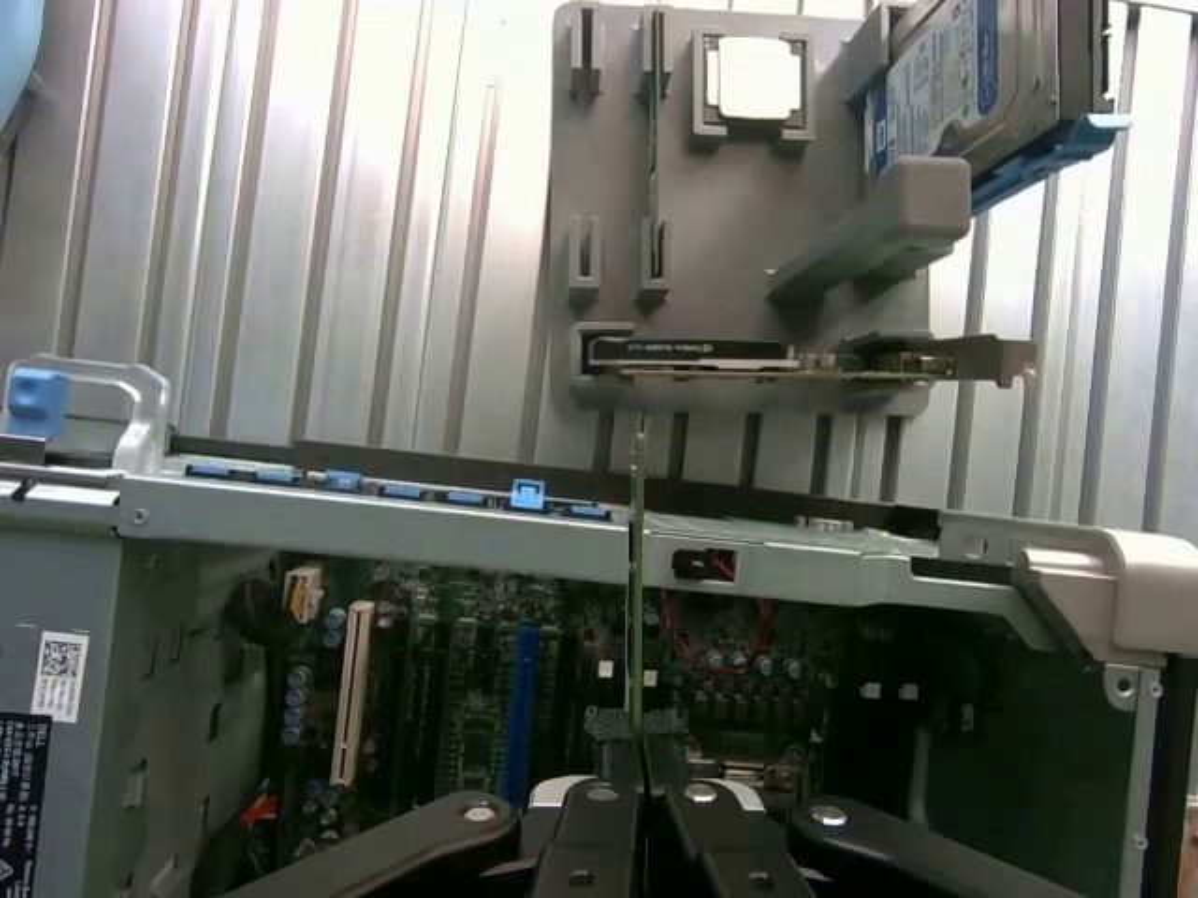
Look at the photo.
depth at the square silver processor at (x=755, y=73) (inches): 15
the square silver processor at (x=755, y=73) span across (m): 0.05
